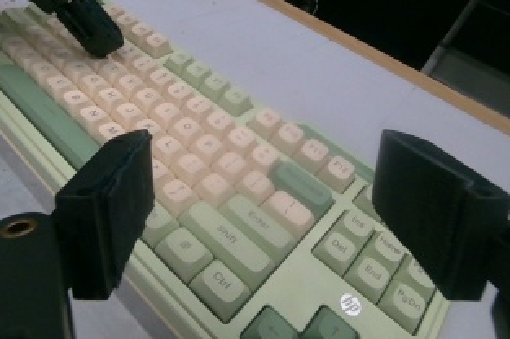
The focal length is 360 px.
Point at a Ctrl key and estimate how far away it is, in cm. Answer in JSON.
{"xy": [217, 286], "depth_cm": 15.3}
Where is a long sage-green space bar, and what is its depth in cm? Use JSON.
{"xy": [69, 139], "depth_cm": 19.7}
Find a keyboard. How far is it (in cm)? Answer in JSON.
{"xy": [268, 259], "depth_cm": 16.6}
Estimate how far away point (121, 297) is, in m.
0.168
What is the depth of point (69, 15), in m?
0.233
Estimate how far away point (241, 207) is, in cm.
18.6
